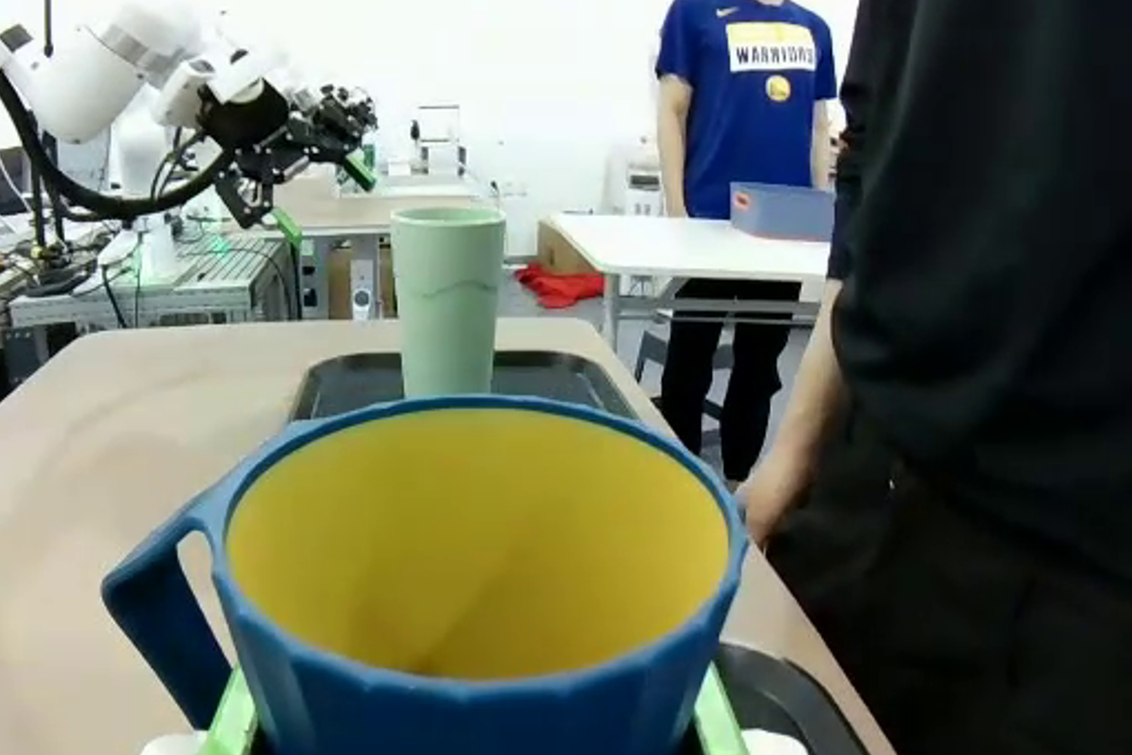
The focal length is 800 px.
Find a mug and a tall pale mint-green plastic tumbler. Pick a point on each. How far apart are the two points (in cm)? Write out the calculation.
Mug: pixel (478, 591), depth ≈ 14.9 cm
Tall pale mint-green plastic tumbler: pixel (449, 252), depth ≈ 55.2 cm
Gap across the image ≈ 16.0 cm
Depth gap = 55.2 - 14.9 = 40.3 cm
Total distance = √(gap across the image² + depth gap²) = √(16.0² + 40.3²) = 43.4 cm
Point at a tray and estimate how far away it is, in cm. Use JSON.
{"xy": [360, 380], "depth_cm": 71.2}
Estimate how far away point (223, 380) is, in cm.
72.5
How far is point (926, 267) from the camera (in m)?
0.360
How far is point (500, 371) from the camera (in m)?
0.740
